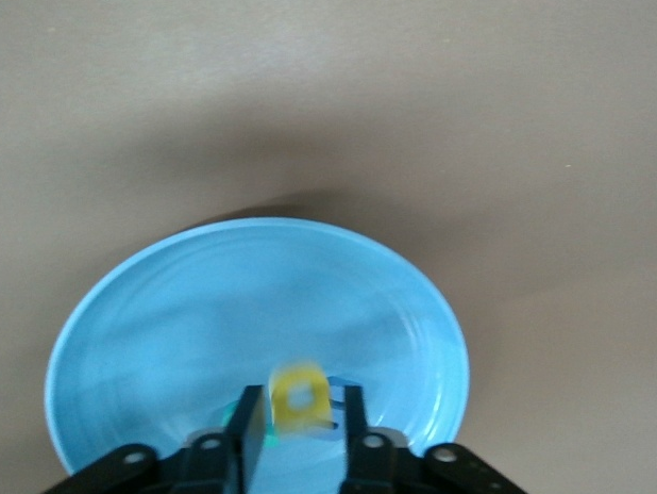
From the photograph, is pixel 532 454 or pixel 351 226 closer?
pixel 351 226

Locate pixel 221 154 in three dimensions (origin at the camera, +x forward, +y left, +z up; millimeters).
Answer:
(177, 46, 39)

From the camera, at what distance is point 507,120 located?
0.626ft

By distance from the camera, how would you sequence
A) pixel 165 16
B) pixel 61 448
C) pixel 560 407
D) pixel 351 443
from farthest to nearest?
pixel 560 407, pixel 61 448, pixel 165 16, pixel 351 443

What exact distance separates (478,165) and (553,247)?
0.065m

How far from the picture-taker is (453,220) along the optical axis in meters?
0.204

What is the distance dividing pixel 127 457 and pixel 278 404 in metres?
0.058

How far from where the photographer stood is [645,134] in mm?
203

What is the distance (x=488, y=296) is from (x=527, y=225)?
43 mm

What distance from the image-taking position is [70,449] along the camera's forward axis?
18.7 cm

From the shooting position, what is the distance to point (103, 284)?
0.531 ft

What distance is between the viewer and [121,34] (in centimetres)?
15.7

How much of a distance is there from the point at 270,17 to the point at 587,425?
11.89 inches

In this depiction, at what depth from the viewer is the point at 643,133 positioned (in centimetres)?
20.3

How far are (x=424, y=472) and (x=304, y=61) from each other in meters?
0.154

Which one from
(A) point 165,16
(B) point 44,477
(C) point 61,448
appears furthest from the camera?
(B) point 44,477

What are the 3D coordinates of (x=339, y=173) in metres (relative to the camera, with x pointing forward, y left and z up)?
(0.187, -0.005, 0.033)

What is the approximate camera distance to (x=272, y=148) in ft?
0.590

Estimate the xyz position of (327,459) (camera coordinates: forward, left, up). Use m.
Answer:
(0.232, 0.000, -0.121)

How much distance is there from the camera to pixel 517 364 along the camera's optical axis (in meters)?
0.241

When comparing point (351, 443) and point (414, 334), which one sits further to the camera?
point (414, 334)

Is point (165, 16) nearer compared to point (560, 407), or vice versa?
point (165, 16)

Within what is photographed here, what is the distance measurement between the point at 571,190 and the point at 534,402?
0.134m
